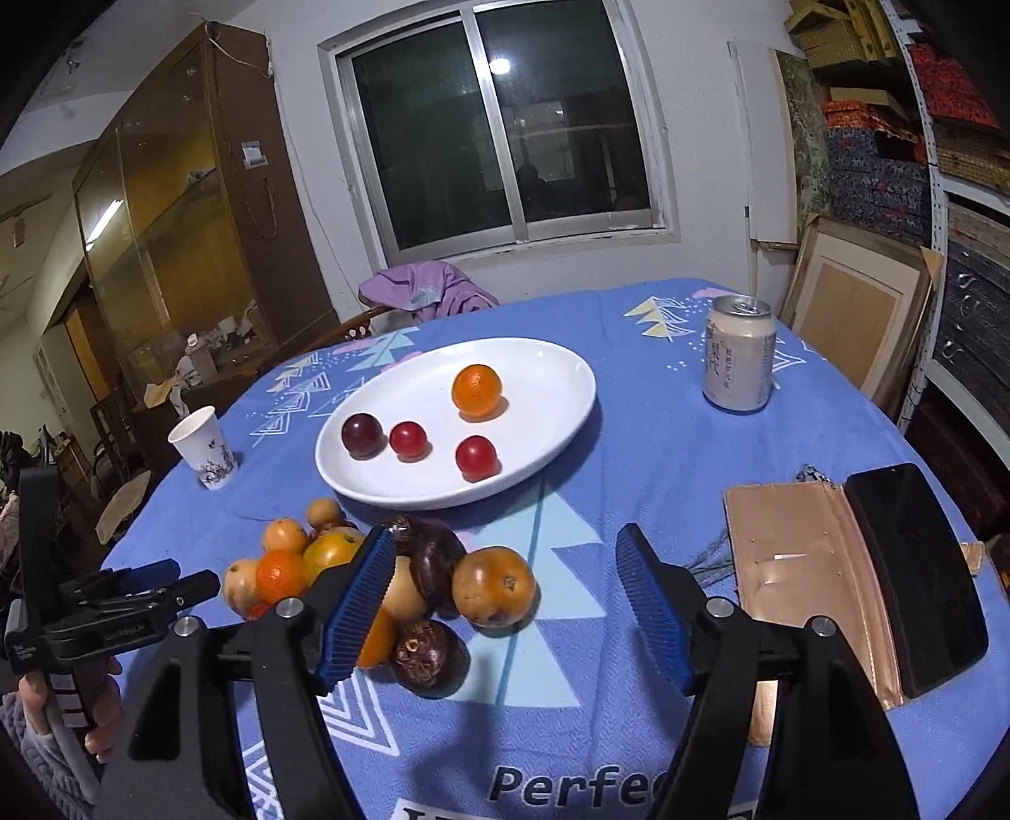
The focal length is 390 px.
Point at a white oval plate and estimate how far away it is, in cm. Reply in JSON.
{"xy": [548, 388], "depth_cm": 36.7}
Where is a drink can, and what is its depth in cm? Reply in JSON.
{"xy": [738, 325], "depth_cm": 25.7}
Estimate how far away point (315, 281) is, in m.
1.332
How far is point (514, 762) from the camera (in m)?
0.128
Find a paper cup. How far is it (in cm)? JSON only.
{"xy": [197, 439], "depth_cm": 33.5}
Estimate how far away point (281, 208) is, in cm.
107.8
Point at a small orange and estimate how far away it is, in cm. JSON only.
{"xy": [475, 385], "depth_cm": 34.6}
